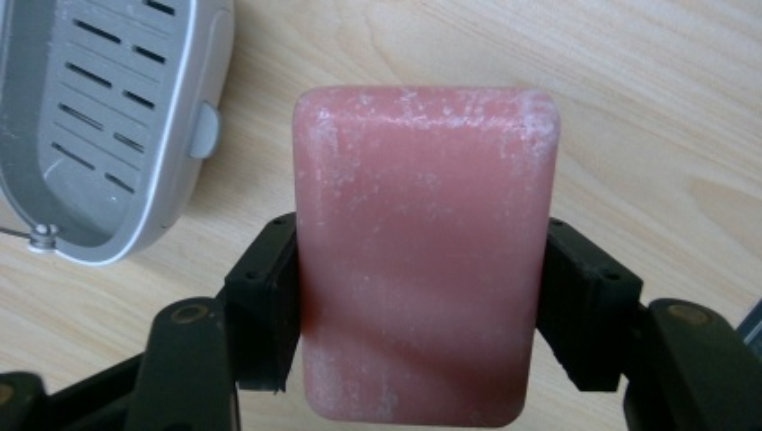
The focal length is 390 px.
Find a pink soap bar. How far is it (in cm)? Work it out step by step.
Position in the image: (425, 162)
Opposite edges: (301, 257), (541, 257)
Span in pixels = 541 - 301 = 240 px
Real span ~ 4.9 cm
Depth = focal length * real span / span in pixels = 390 * 4.9 / 240 = 8.0 cm
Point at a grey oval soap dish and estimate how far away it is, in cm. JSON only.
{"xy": [115, 63], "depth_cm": 14.4}
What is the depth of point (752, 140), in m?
0.162
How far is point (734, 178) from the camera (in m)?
0.166
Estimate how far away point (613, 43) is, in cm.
15.8
